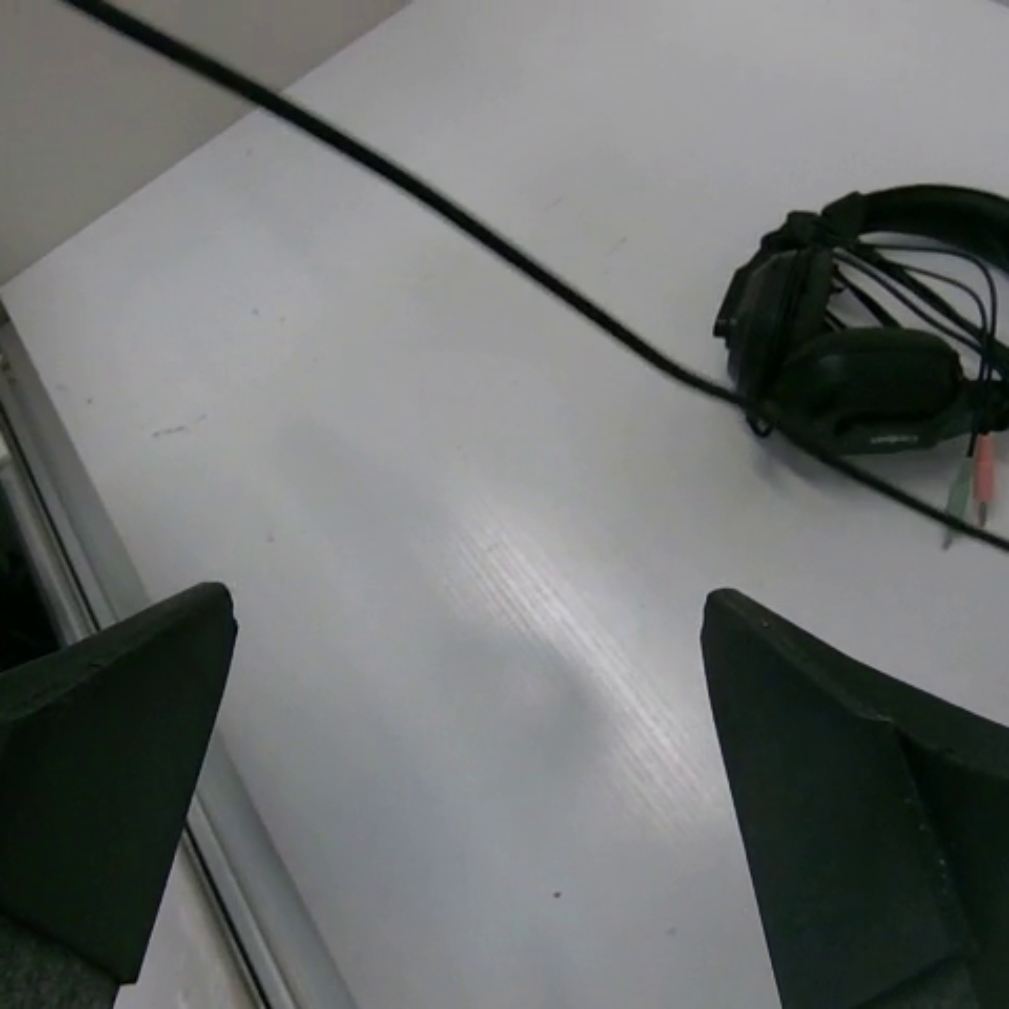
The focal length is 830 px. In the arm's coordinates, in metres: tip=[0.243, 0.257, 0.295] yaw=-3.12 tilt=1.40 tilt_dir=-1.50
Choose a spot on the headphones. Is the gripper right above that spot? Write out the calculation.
Headphones: at (886, 387)
Going straight down, the gripper lands at: (630, 830)
Error right in the image: about 0.140 m
Error up in the image: about 0.181 m
Image right, in the arm's axes = (cos(yaw), sin(yaw)) = (cos(-3.12), sin(-3.12)) = (-1.000, -0.022)
Image up, in the arm's axes = (-sin(yaw), cos(yaw)) = (0.022, -1.000)
Move = error right * image right + error up * image up = 0.140 * (-1.000, -0.022) + 0.181 * (0.022, -1.000) = (-0.136, -0.184) m
Target = tip + move = (0.243, 0.257) + (-0.136, -0.184) = (0.107, 0.073) m
Length of the move = sqrt((-0.136)^2 + (-0.184)^2) = 0.229 m
Lined up (within 0.02 m)? 0.229 >= 0.02, so no
